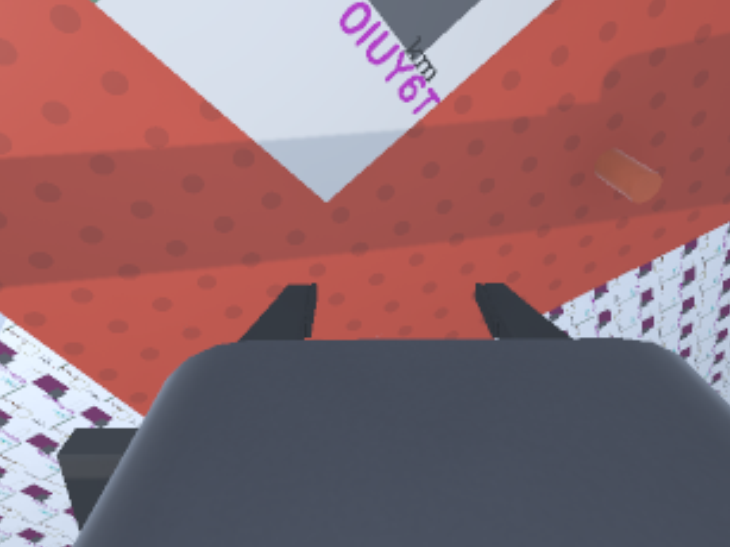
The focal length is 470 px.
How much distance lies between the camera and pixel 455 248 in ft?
0.885

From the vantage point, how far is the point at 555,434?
4.9cm

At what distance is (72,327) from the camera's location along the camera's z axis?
9.39 inches

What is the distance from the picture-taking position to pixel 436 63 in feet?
0.639

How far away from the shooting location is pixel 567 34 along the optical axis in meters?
0.203

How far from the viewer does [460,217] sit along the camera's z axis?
25.6 centimetres

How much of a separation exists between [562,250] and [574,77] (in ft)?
0.371

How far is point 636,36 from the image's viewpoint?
21.2 cm

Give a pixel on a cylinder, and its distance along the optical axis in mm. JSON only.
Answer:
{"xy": [628, 174], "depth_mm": 236}

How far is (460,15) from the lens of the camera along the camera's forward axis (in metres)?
0.184

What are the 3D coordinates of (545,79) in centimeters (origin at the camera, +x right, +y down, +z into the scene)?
(8.8, -9.4, 21.5)

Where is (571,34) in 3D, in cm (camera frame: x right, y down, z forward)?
(9.6, -11.1, 20.3)
